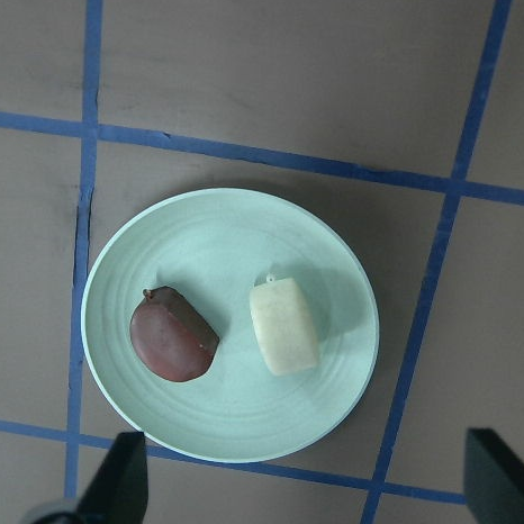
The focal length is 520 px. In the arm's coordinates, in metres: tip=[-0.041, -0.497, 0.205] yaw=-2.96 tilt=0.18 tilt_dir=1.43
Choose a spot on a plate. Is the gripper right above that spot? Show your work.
Plate: at (209, 243)
Where the gripper would land: (296, 259)
Gap right in the image ≈ -0.059 m
Gap up in the image ≈ 0.011 m
Image right, in the arm's axes = (cos(yaw), sin(yaw)) = (cos(-2.96), sin(-2.96)) = (-0.984, -0.181)
Image up, in the arm's axes = (-sin(yaw), cos(yaw)) = (0.181, -0.984)
Move = gap right · image right + gap up · image up = -0.059 · (-0.984, -0.181) + 0.011 · (0.181, -0.984) = (0.060, 0.000) m
Goal = tip + move = (-0.041, -0.497) + (0.060, 0.000) = (0.019, -0.497) m
Distance to move = √(0.060² + 0.000²) = 0.060 m
Lined up (within 0.02 m)? 0.060 ≥ 0.02, so no
